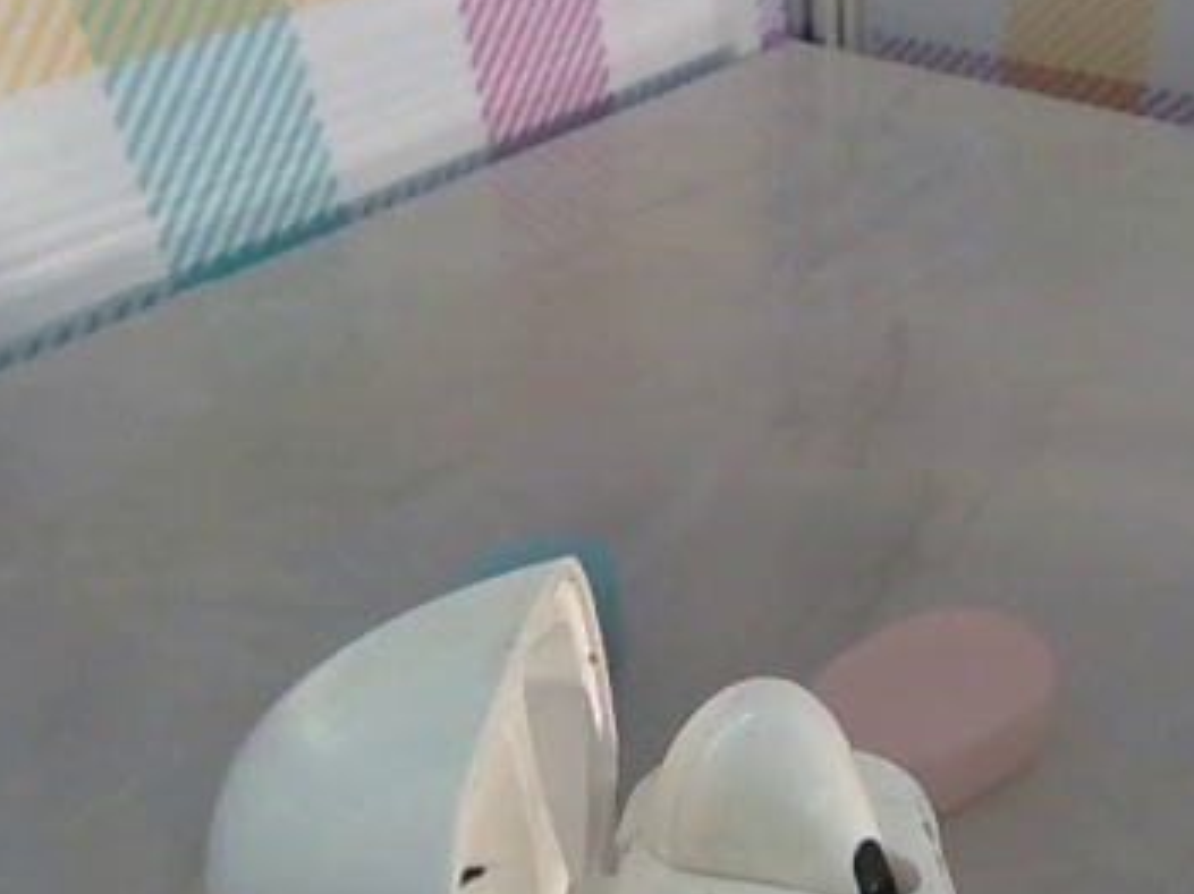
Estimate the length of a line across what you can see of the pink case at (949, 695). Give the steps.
True span ≈ 4.3 cm
Endpoints: (902, 622), (1003, 780)
Span in pixels = √((1003 - 902)² + (780 - 622)²) = 188 px
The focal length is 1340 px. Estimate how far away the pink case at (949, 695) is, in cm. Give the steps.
Distance = focal length × true span / span in pixels = 1340 × 4.3 / 188 = 30.6 cm
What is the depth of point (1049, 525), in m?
0.39
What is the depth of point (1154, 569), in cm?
36.9
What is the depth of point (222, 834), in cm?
6.0
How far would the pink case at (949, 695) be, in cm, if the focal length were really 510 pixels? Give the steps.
Distance = focal length × true span / span in pixels = 510 × 4.3 / 188 = 11.7 cm
